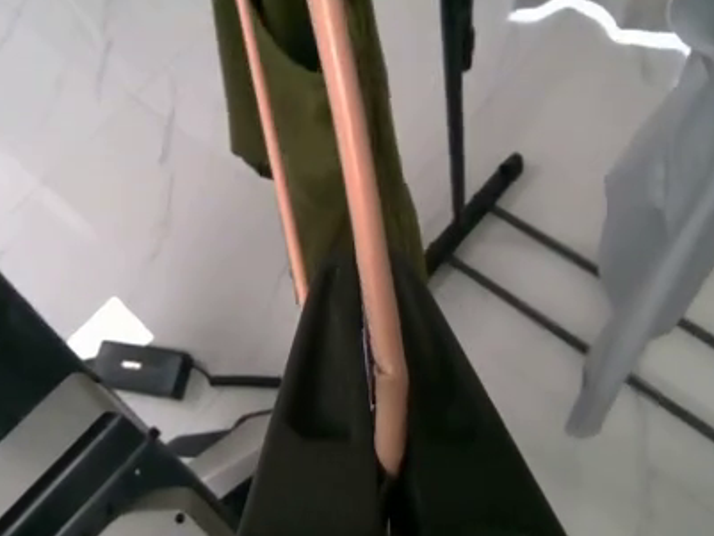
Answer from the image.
Input: Depth of the spot at (451, 109) from the viewer?
A: 87 centimeters
B: 155 centimeters
Output: A: 87 centimeters
Input: Depth of the spot at (613, 77) from the viewer?
A: 131 centimeters
B: 547 centimeters
C: 268 centimeters
D: 64 centimeters
Output: A: 131 centimeters
Input: Depth of the spot at (171, 410) from the viewer?
A: 112 centimeters
B: 51 centimeters
Output: A: 112 centimeters
Input: Depth of the spot at (107, 280) from the viewer?
A: 126 centimeters
B: 67 centimeters
C: 19 centimeters
D: 36 centimeters
Output: A: 126 centimeters
Input: Depth of the spot at (132, 205) from the viewer?
A: 133 centimeters
B: 15 centimeters
C: 64 centimeters
D: 31 centimeters
Output: A: 133 centimeters
Input: Depth of the spot at (604, 504) from the viewer?
A: 28 centimeters
B: 96 centimeters
C: 64 centimeters
D: 42 centimeters
Output: B: 96 centimeters
Input: I'd like to know the distance between the spot at (451, 109) and the spot at (132, 205).
A: 38 centimeters
B: 83 centimeters
Output: B: 83 centimeters
